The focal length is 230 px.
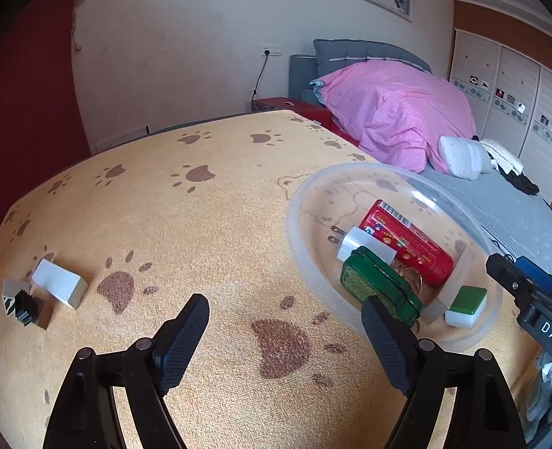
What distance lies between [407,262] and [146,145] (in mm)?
447

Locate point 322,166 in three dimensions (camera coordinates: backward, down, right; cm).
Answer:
(-31.3, -8.3, 6.5)

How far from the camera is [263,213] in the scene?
0.769 ft

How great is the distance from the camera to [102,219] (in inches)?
8.77

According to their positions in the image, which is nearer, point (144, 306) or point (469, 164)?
point (144, 306)

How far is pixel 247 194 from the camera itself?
0.843 ft

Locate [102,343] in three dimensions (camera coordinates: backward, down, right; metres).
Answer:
(-0.123, 0.090, -0.137)

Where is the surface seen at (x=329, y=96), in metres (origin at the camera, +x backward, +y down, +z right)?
(-1.323, -0.844, 0.346)

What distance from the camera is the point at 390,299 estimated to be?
0.404 ft

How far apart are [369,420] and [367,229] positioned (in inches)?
5.66

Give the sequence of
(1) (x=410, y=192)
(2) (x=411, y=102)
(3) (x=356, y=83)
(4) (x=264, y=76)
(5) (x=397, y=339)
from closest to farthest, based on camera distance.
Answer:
(5) (x=397, y=339) < (1) (x=410, y=192) < (2) (x=411, y=102) < (3) (x=356, y=83) < (4) (x=264, y=76)

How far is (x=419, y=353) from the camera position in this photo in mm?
61

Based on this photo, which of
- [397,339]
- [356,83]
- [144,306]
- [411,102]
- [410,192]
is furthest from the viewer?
[356,83]

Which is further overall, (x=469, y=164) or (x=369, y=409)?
(x=469, y=164)

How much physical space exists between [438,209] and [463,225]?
0.141 ft

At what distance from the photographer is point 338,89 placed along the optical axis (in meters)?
1.270

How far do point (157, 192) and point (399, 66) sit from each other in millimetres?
1745

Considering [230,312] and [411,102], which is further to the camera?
[411,102]

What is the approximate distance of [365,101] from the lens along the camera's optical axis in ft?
3.578

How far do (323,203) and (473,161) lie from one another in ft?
4.424

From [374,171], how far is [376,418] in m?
0.256

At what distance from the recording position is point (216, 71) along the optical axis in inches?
50.46

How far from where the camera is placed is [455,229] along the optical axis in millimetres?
225
